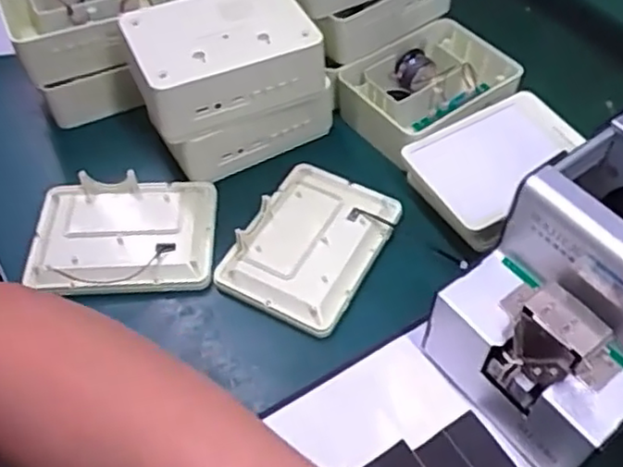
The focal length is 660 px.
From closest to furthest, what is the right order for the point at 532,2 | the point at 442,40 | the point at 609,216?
the point at 609,216, the point at 442,40, the point at 532,2

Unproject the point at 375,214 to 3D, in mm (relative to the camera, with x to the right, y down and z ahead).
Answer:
(51, -16, 524)

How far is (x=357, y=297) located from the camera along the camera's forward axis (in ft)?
1.632

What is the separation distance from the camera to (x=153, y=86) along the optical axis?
473 mm

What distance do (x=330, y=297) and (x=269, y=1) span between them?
0.807 feet

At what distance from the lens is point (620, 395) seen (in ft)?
1.189

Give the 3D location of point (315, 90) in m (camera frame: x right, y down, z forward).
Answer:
(0.003, -0.118, 0.536)

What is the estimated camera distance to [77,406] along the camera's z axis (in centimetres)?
30.4

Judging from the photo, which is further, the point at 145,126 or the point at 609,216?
the point at 145,126

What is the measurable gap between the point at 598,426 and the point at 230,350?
0.245m

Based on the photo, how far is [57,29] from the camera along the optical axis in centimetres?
54.8

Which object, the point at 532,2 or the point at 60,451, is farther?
the point at 532,2

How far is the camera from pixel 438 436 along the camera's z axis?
1.414ft

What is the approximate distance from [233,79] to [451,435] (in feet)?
0.967

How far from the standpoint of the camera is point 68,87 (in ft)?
1.892

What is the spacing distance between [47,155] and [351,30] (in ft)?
0.974

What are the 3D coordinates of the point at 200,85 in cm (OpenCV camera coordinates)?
(-8.1, -10.9, 48.3)

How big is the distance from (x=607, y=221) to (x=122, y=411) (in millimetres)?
271

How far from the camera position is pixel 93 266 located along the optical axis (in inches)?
19.73

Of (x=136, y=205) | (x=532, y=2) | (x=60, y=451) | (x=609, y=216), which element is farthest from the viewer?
(x=532, y=2)

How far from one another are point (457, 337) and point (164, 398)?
199mm

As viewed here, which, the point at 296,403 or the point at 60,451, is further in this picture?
the point at 296,403

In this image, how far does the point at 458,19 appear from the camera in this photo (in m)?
0.631
